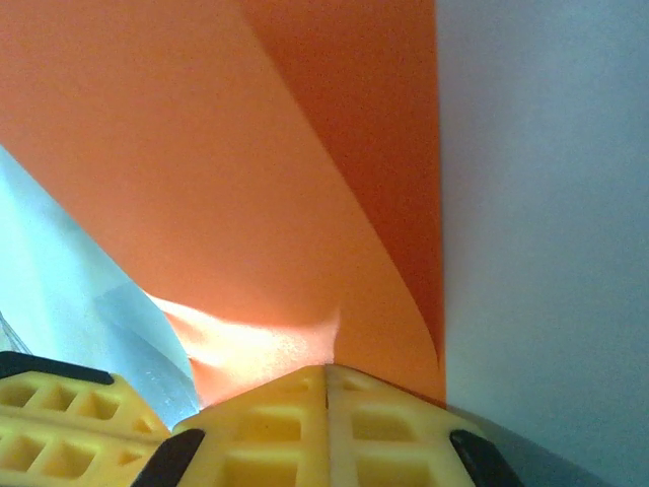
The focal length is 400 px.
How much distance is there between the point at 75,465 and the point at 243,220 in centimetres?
8.8

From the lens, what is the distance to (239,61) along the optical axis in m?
0.077

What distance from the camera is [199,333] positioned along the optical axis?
0.132 meters

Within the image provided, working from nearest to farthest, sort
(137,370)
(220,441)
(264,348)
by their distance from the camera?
(220,441)
(264,348)
(137,370)

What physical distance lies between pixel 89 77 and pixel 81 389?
3.85 inches

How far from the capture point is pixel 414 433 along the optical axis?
0.067 metres

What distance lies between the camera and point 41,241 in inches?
9.37

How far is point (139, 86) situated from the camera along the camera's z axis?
0.101 meters

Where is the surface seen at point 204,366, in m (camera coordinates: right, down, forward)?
(-0.041, 0.043, 0.139)

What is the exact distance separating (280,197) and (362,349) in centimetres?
3.6

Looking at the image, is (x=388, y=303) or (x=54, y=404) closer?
(x=388, y=303)

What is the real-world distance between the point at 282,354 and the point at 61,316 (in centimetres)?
24.6

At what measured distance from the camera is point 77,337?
26.6 cm

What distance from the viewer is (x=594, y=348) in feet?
0.172

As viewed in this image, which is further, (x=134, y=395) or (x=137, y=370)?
(x=137, y=370)

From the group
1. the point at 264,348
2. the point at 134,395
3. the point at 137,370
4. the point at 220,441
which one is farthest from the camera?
the point at 137,370

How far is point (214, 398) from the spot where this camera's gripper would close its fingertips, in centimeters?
6.8

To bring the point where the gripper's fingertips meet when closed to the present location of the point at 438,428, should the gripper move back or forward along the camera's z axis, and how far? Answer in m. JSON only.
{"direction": "back", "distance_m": 0.030}

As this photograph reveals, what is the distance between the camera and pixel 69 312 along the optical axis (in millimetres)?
256

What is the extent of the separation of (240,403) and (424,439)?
0.032 meters

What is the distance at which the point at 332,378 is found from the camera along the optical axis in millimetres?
82

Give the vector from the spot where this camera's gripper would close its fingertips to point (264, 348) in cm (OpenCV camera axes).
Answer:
(-1.7, -0.5, 1.5)

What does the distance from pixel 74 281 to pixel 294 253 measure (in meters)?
0.187

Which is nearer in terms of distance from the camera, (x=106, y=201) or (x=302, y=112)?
(x=302, y=112)

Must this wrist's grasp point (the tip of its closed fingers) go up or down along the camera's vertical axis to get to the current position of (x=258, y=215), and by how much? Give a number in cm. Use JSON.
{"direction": "up", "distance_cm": 4.0}

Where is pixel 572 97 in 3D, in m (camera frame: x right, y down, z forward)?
(0.028, -0.016, 0.045)

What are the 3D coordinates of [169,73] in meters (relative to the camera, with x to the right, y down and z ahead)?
(-0.035, -0.039, 0.091)
